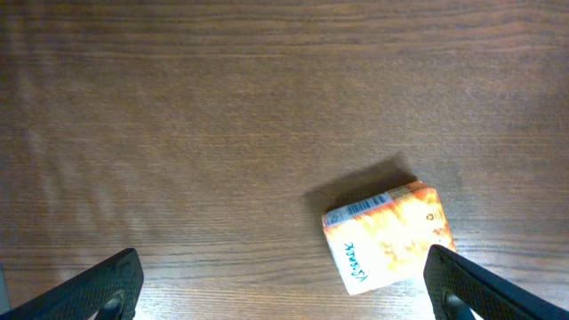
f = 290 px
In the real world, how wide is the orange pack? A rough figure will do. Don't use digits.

eight centimetres

